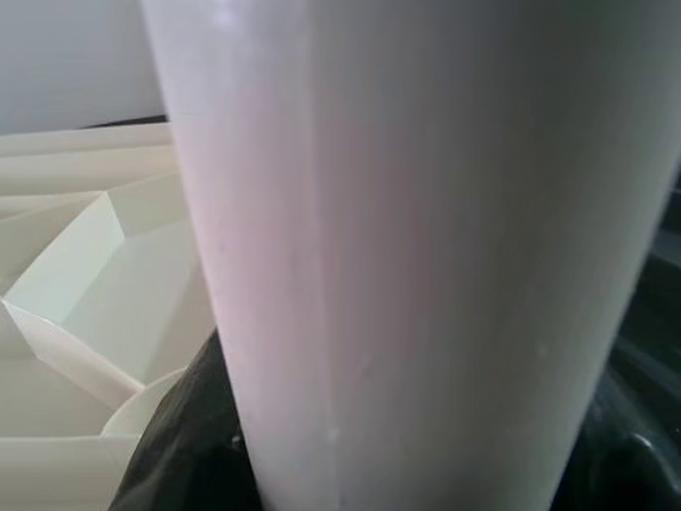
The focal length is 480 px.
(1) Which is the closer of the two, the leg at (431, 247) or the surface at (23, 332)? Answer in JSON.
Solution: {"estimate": "leg at (431, 247)"}
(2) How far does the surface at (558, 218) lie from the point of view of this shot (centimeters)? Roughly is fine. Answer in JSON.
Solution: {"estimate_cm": 5}
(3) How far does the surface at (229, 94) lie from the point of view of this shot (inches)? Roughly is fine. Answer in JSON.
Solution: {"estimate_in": 2}
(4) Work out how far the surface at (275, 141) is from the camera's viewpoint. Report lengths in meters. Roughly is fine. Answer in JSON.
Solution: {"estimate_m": 0.05}
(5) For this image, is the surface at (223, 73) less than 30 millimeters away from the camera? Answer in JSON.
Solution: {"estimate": false}
